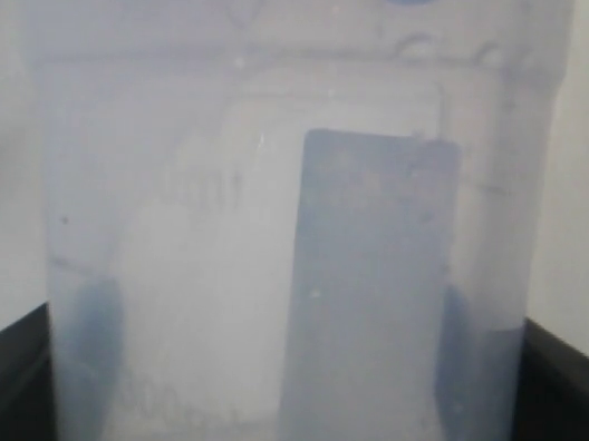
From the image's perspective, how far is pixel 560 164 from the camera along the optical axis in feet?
0.725

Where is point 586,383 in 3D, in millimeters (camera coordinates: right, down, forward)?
(41, 23, 80)

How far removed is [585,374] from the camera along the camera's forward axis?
0.083 meters

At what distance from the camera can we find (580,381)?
3.17 inches

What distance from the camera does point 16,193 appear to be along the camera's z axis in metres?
0.457

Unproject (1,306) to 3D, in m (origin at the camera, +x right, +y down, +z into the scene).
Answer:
(-0.224, 0.066, 0.426)

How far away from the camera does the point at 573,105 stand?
238 millimetres

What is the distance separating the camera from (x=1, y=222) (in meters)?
0.442

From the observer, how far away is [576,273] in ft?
0.617

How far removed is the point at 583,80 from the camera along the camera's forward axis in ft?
0.803

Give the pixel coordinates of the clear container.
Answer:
(273, 237)
